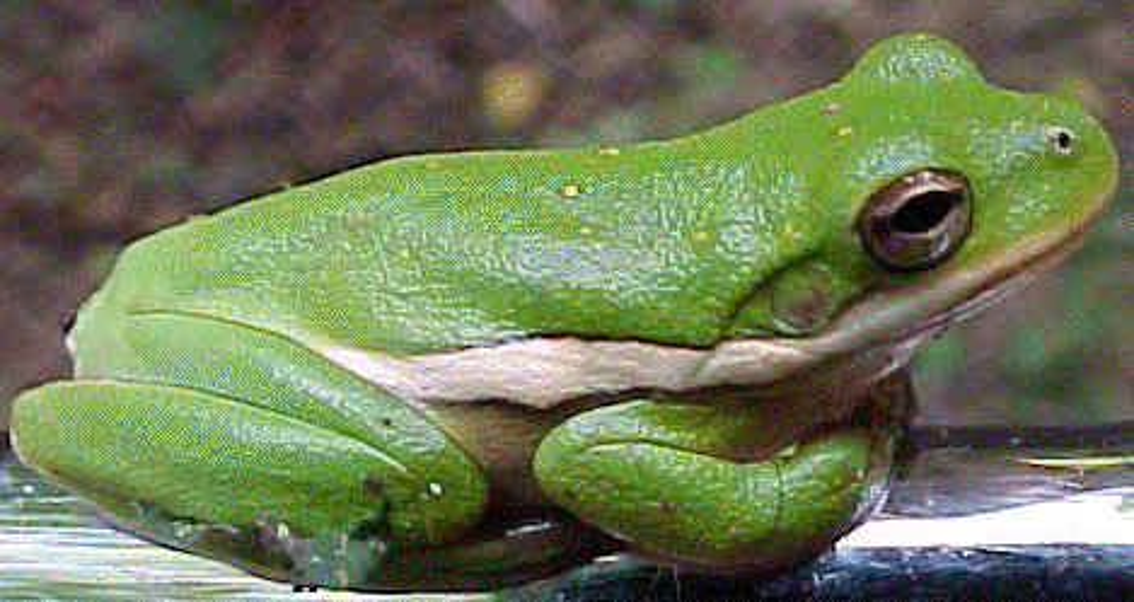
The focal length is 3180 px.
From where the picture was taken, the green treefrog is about 5.8 inches away.
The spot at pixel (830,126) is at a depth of 5.8 inches.
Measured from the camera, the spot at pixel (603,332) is 5.8 inches away.
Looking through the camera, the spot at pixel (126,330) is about 6.3 inches away.
